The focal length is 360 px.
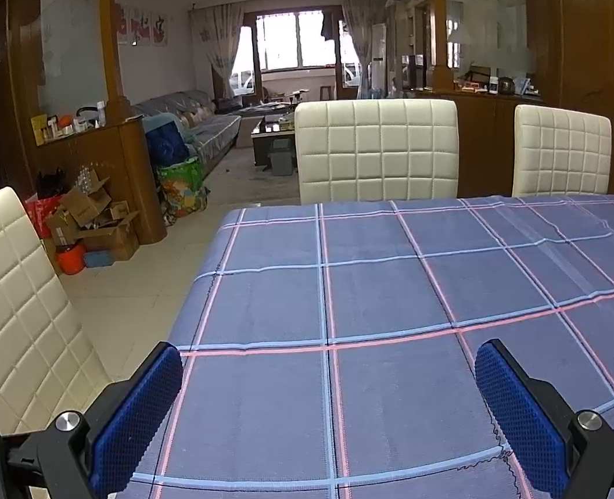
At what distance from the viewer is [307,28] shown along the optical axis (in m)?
4.866

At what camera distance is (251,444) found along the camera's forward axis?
0.288 metres

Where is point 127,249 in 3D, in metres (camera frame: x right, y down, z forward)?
(-1.218, 0.000, 2.217)

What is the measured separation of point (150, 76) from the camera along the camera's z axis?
3924 mm

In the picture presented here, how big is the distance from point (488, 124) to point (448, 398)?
82.97 inches

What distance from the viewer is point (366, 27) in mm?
4883

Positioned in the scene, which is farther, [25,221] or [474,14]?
[474,14]

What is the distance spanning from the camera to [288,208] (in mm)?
741

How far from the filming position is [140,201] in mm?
2260

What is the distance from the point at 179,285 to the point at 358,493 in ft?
6.074

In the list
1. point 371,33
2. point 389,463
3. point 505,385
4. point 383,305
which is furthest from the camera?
point 371,33

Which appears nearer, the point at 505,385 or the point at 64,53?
the point at 505,385

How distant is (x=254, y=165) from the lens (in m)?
3.818

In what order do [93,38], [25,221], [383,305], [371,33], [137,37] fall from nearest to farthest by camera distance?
1. [383,305]
2. [25,221]
3. [93,38]
4. [137,37]
5. [371,33]

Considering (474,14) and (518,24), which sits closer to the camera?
(518,24)

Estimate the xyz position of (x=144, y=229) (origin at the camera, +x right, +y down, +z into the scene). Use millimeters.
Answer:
(-1153, -139, 2356)

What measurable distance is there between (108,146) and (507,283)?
7.824ft

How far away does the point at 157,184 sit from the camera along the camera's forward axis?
8.610ft

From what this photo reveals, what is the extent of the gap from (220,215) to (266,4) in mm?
4164

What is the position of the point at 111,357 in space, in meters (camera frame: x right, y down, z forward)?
(-0.917, 0.500, 1.444)

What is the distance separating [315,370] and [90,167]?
2406 millimetres

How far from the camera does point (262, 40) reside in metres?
4.930

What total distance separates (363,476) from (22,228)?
25.53 inches
